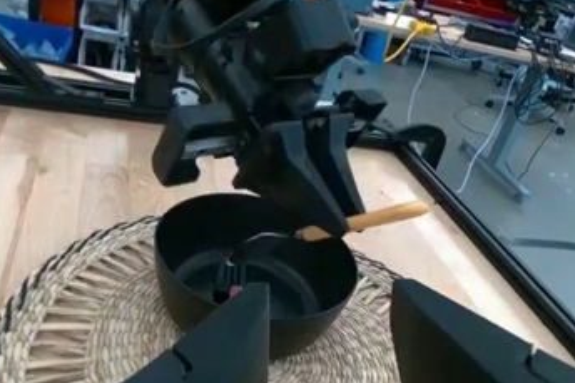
Right now, the black bowl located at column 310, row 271 is 36.6 cm from the gripper tips.
